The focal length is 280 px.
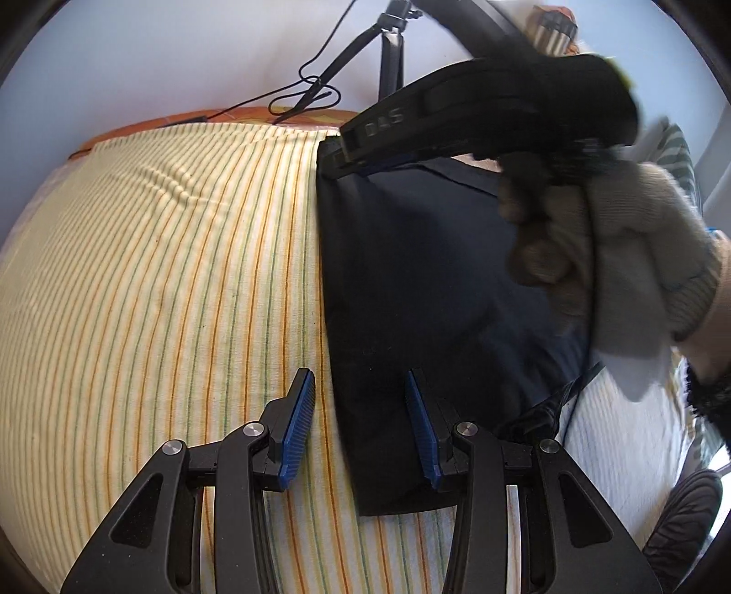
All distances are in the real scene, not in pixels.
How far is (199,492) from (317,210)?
0.166m

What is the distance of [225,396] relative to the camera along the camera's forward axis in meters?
0.106

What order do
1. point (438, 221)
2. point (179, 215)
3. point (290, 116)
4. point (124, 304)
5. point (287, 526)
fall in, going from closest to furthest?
point (287, 526) → point (124, 304) → point (179, 215) → point (438, 221) → point (290, 116)

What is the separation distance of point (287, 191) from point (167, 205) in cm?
8.8

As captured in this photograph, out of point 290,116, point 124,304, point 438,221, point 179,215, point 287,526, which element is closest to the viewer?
point 287,526

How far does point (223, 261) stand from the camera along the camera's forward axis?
14.1 centimetres

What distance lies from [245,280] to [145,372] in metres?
0.070

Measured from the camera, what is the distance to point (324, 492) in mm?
95

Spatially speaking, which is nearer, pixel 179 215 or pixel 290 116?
pixel 179 215

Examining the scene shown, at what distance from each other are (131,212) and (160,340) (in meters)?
0.112

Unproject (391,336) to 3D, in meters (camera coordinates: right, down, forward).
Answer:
(0.015, 0.016, 0.138)

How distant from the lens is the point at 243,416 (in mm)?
104

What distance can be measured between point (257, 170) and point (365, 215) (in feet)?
0.306

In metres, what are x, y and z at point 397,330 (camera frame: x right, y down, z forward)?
(0.018, 0.013, 0.141)

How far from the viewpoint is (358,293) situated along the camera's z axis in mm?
146

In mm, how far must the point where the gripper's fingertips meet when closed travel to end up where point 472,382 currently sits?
59

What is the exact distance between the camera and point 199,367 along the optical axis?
0.109 m

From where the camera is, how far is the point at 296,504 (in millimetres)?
89

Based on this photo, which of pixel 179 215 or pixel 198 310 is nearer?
pixel 198 310

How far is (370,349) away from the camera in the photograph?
0.432ft

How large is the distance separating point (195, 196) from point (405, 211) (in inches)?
5.94

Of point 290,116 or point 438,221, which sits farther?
point 290,116

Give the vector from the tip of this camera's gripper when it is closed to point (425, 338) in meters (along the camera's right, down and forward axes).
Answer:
(0.033, -0.017, 0.012)

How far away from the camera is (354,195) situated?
187mm

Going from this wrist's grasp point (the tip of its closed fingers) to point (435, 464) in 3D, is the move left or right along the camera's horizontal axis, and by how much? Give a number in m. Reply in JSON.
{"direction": "right", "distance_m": 0.021}

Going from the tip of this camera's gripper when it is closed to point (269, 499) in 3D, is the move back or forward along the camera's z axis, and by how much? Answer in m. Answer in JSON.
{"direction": "back", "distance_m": 0.043}

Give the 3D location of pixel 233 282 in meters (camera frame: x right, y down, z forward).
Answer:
(-0.066, -0.011, 0.136)
